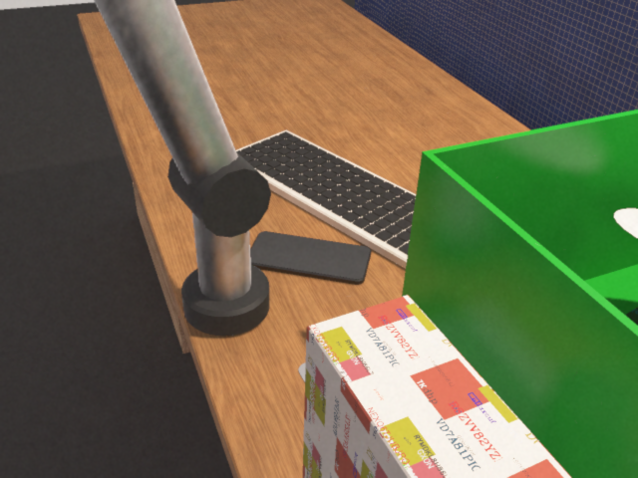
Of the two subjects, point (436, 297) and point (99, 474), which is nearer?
point (436, 297)

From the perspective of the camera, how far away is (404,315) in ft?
0.957

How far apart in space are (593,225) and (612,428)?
0.347 m

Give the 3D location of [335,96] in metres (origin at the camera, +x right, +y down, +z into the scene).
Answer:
(0.030, -0.265, 1.198)

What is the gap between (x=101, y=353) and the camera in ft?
5.915

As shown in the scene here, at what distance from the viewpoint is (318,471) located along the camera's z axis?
320mm

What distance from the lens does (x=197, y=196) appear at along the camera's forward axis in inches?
23.01

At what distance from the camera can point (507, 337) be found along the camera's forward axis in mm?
504

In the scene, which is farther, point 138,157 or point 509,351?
point 138,157

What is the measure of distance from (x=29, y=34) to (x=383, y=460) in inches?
167.38

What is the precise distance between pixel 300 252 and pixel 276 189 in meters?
0.150

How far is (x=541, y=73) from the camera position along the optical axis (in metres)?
1.170

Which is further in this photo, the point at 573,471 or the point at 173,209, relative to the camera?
the point at 173,209

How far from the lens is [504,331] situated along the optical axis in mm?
506

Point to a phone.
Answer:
(310, 257)

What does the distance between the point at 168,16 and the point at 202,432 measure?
129.5cm

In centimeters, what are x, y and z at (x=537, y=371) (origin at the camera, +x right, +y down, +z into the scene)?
(16.2, 9.8, 47.9)

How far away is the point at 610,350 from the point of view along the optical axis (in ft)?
1.331
